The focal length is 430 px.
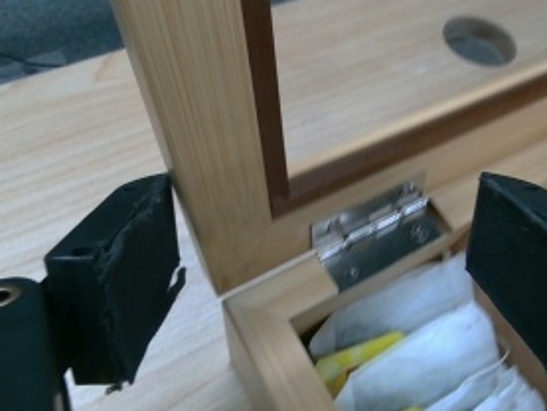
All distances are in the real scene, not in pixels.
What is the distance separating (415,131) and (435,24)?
21.0cm

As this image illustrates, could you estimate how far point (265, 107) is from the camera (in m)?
0.083

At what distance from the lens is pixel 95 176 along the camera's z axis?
0.209 metres

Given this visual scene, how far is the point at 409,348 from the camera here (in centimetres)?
12.6

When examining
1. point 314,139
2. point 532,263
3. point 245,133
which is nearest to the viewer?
point 532,263

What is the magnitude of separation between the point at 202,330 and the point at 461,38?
24.8 centimetres

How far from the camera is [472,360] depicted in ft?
0.422

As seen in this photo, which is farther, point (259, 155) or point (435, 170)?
point (435, 170)

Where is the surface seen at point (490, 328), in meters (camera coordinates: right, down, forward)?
(0.069, 0.039, 0.131)

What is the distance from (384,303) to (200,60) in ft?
0.301

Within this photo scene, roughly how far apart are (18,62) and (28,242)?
3.816ft

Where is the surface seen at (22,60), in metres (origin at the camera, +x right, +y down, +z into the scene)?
(-0.649, -0.376, 1.143)

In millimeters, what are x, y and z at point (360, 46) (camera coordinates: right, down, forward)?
(55, -101, 270)

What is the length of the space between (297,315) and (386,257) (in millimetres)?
30

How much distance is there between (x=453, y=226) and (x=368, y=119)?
0.129 m

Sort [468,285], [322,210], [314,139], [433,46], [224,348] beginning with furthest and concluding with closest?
1. [433,46]
2. [314,139]
3. [224,348]
4. [468,285]
5. [322,210]

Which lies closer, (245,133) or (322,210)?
(245,133)

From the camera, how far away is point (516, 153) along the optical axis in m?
0.135

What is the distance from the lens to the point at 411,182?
0.119 meters

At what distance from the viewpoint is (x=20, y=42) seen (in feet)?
3.852

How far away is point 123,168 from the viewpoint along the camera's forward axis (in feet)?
0.696

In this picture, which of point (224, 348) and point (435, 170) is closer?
point (435, 170)

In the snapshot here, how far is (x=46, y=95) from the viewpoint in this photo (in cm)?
23.3
